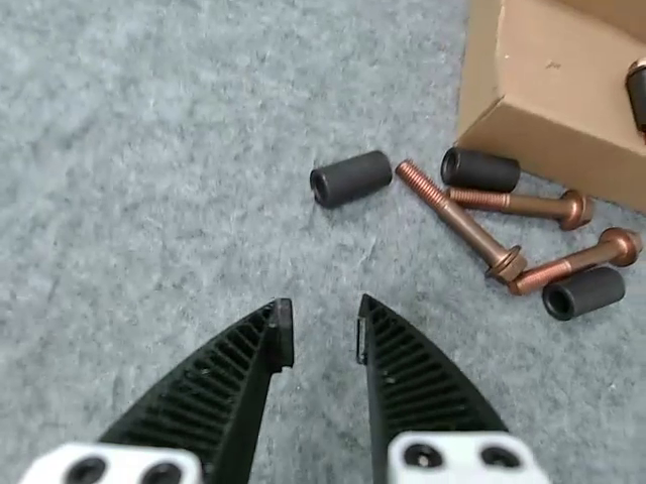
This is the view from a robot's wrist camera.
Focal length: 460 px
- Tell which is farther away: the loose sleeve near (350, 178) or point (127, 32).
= point (127, 32)
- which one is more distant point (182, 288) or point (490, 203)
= point (490, 203)
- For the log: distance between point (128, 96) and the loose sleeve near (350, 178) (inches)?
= 4.7
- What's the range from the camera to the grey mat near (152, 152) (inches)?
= 8.6
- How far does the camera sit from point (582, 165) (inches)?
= 9.3
